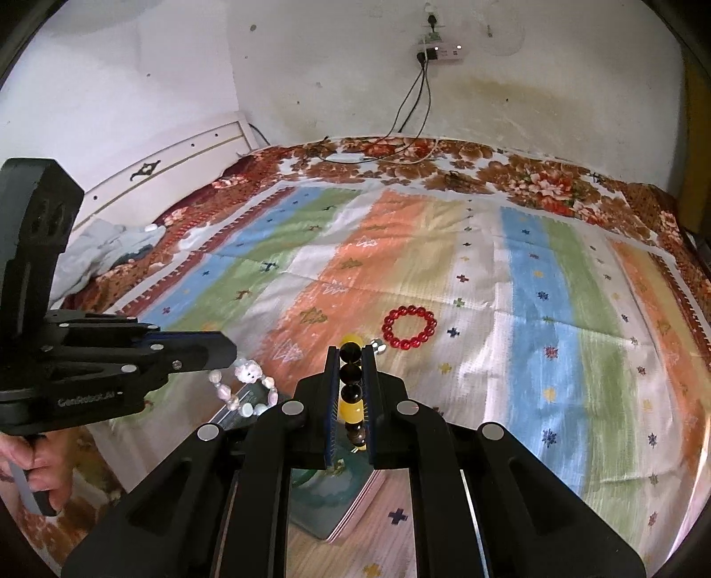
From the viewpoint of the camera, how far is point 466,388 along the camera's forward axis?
0.272 meters

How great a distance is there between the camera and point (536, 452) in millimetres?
198

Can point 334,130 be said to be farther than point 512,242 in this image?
Yes

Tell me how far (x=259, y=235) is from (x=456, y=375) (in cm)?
50.8

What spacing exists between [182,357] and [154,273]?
0.575m

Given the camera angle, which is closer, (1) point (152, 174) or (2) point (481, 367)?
(2) point (481, 367)

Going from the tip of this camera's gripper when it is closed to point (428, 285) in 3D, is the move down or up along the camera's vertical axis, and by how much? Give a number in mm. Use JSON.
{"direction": "up", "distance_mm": 46}

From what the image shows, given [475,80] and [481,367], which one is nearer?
[481,367]

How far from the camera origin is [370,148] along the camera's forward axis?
3.174 feet

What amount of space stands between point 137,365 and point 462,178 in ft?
2.877

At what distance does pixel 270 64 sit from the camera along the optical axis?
2.945ft

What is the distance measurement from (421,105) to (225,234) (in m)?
0.843

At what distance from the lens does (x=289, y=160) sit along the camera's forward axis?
1.015 m

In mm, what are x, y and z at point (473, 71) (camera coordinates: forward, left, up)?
(674, -431, 794)

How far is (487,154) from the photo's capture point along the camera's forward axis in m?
0.796

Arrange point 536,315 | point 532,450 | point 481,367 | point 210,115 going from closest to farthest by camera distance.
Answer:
point 532,450, point 481,367, point 536,315, point 210,115

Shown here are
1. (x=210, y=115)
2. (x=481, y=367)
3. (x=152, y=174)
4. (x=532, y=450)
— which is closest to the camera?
(x=532, y=450)

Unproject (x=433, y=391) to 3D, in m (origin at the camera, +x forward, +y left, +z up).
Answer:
(0.278, -0.086, -0.111)

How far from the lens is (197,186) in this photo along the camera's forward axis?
95.1 centimetres

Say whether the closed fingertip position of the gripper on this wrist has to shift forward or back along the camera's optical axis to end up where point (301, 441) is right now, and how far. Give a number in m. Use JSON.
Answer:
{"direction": "back", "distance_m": 0.061}

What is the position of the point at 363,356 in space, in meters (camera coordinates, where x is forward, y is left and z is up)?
(0.114, -0.004, -0.028)

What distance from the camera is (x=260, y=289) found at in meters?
0.440

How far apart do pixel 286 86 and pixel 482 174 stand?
93.6 centimetres

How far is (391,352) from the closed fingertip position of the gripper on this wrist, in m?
0.207

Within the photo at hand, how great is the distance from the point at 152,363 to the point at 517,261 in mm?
523

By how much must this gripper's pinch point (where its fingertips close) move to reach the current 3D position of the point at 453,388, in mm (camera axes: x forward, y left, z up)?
(147, -109, -71)

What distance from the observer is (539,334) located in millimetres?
310
